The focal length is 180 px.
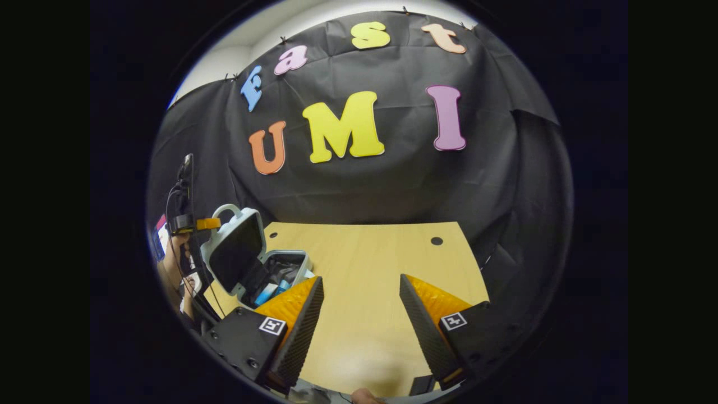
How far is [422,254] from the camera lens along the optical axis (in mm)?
597

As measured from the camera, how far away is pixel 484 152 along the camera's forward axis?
0.574 meters

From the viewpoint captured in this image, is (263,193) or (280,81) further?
(263,193)

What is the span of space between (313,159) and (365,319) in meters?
0.735

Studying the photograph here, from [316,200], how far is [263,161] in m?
0.409

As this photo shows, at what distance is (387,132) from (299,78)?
1.846ft

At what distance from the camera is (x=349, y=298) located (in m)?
0.465

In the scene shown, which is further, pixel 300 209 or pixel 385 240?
pixel 300 209

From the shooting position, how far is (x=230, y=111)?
80.3 centimetres

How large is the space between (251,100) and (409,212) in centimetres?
116.4

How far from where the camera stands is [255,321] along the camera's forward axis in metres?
0.063

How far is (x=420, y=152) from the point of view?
2.087ft

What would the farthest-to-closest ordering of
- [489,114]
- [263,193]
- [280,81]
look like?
[263,193] > [280,81] > [489,114]

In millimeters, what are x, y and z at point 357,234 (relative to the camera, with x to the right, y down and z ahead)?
(-13, 152, 785)

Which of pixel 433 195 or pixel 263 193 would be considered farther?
pixel 263 193

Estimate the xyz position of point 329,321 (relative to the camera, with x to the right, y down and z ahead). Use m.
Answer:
(-0.087, 0.369, 0.388)

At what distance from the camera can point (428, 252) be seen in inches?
23.63

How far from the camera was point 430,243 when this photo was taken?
2.100ft

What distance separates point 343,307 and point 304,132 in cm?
80.9

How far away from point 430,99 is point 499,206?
62.4cm

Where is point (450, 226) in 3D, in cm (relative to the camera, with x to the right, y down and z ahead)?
(40.3, 11.1, 71.6)

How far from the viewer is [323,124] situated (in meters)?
0.681

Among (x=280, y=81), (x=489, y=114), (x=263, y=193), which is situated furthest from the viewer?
(x=263, y=193)
